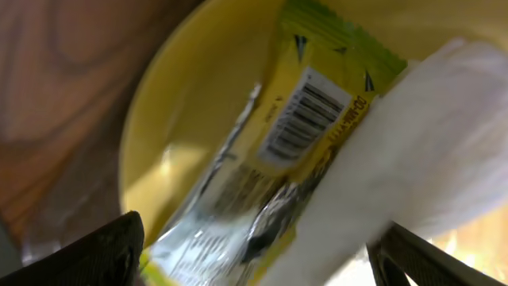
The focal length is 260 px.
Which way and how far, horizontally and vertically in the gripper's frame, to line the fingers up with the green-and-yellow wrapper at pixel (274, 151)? 8 millimetres right; 31 millimetres up.
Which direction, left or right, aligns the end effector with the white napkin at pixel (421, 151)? Right.
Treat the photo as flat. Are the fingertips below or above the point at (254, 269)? Above.
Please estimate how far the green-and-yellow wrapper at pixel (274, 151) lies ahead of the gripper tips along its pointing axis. 8 millimetres.
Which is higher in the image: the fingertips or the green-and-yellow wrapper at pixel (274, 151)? The green-and-yellow wrapper at pixel (274, 151).
